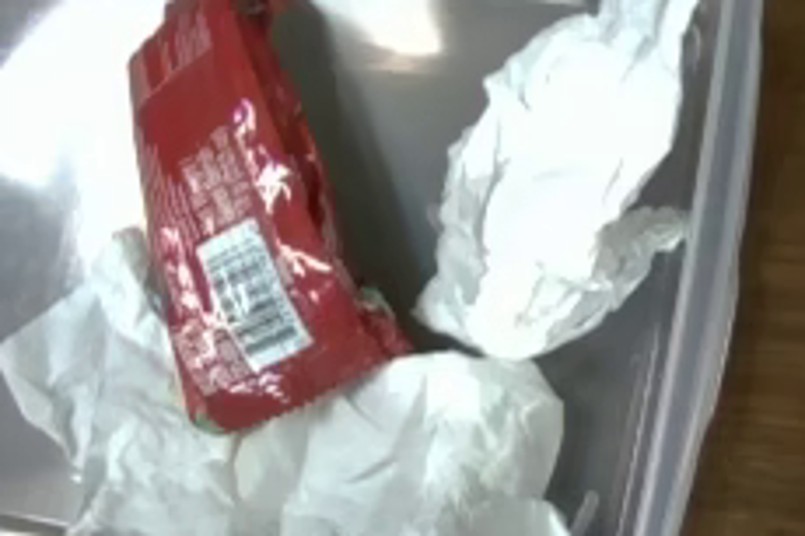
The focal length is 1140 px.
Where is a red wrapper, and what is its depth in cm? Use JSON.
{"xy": [274, 324], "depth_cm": 26.3}
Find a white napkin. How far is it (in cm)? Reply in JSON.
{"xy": [540, 243], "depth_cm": 25.5}
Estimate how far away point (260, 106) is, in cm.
26.7
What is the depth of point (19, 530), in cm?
30.3
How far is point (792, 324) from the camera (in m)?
0.287
